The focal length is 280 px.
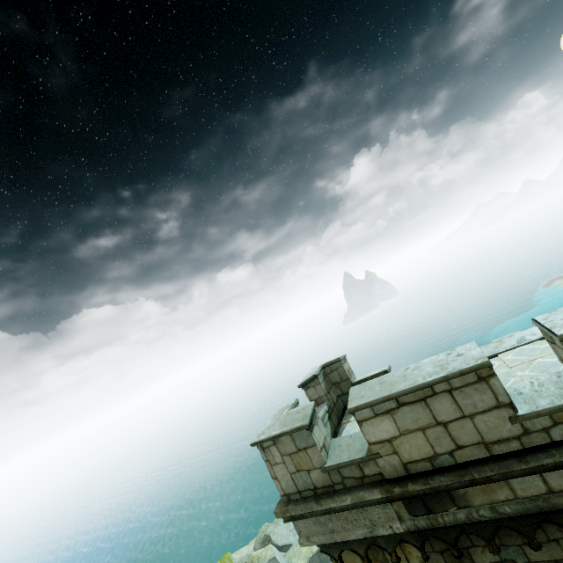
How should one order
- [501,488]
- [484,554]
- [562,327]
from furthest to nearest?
1. [484,554]
2. [501,488]
3. [562,327]

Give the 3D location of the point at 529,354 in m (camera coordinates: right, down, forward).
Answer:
(5.21, 1.55, 5.93)

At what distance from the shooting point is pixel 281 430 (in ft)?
17.4

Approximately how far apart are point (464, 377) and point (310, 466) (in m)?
3.07

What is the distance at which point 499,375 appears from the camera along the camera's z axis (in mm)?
5816

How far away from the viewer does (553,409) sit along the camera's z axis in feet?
11.8

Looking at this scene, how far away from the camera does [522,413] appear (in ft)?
12.3

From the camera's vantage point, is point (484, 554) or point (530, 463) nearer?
point (530, 463)

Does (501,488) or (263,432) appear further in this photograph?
(263,432)

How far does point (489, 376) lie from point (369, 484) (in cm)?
260

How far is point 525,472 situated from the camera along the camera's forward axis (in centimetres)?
375

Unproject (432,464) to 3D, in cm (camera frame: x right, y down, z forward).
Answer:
(228, 276, 425)

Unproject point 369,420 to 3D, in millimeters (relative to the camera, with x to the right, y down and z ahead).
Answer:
(1438, 2253, 4578)

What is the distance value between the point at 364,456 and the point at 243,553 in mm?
33378

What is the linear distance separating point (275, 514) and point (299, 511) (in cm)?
52

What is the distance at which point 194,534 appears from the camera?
55.0m

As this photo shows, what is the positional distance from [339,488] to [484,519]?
6.84 feet

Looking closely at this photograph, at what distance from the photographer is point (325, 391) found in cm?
777

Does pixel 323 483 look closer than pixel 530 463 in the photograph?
No

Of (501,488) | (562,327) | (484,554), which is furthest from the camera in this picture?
(484,554)

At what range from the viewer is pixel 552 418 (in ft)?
12.0

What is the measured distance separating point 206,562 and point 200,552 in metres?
2.71

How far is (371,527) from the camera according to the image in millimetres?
4703
